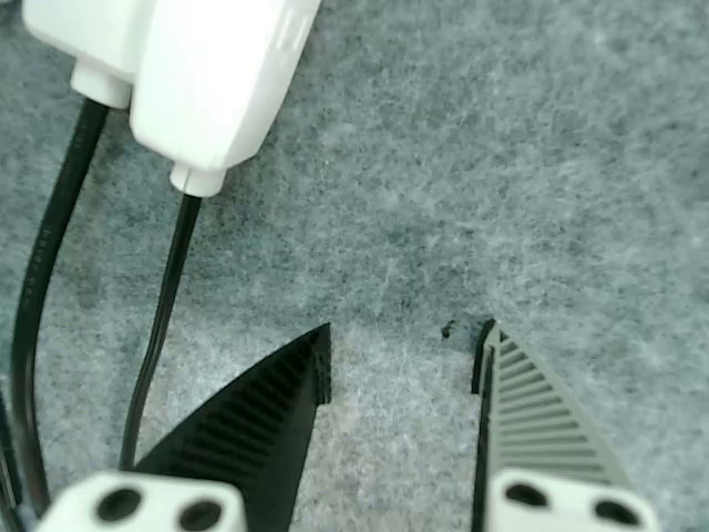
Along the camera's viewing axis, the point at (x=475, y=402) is 5 inches out.
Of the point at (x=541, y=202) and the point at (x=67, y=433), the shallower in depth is the point at (x=541, y=202).
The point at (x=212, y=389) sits 5 inches from the camera.
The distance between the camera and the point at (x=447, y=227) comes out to 4 inches.
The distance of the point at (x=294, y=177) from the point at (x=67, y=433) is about 4 inches.
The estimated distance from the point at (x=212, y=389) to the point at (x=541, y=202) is 4 inches.
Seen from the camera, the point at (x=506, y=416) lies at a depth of 4 inches.
